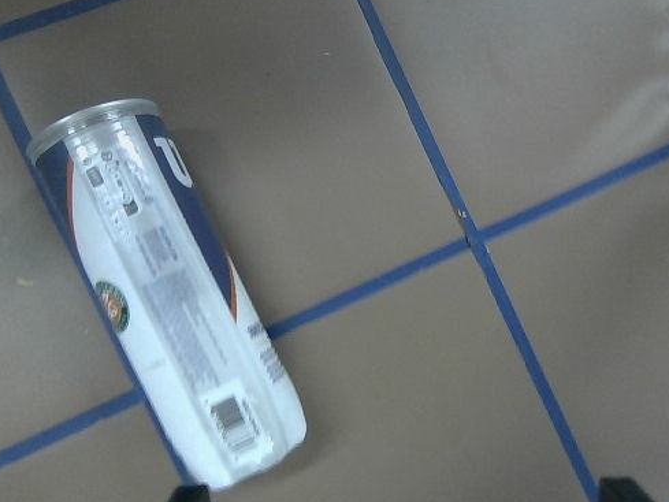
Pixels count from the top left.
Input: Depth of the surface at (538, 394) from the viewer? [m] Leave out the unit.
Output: 0.436
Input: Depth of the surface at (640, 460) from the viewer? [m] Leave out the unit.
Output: 0.445
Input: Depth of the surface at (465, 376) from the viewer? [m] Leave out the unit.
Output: 0.429
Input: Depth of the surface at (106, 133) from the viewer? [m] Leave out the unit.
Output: 0.331
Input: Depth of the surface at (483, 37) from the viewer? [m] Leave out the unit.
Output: 0.452
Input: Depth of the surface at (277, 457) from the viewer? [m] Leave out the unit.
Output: 0.339
